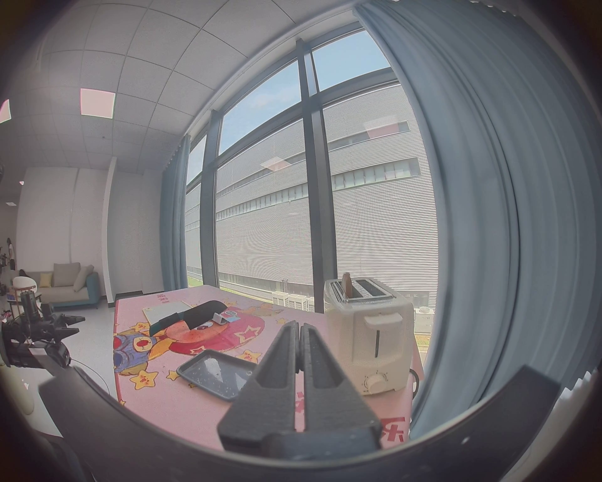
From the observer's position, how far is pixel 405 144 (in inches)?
24.82

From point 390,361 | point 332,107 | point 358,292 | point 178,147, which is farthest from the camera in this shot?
point 178,147

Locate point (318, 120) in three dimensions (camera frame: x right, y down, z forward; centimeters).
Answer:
(11.2, -77.0, 89.2)

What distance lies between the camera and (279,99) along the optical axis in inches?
44.20

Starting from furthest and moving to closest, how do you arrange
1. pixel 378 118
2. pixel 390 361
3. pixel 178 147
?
pixel 178 147, pixel 378 118, pixel 390 361

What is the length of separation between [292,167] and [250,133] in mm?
644

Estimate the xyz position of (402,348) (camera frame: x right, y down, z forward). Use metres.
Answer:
(0.149, 0.158, 0.188)

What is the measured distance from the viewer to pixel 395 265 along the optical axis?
688mm

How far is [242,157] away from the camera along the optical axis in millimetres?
1395

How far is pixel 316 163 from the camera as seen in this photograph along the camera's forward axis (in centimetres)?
84.7

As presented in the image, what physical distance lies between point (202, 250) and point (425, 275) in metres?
1.973

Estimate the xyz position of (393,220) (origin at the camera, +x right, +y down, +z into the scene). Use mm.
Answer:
(430, -96, 691)

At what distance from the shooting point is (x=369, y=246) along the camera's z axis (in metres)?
0.764

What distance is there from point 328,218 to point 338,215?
2.18 inches

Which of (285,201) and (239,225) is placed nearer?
(285,201)

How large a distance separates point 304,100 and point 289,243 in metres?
0.982

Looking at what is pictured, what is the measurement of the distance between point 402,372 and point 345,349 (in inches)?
4.43

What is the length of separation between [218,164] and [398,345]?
2124 millimetres

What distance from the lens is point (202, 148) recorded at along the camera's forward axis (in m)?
1.940

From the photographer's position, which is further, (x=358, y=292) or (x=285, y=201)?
(x=285, y=201)

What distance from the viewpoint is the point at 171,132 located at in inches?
72.73

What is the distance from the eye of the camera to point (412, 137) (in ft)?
1.987
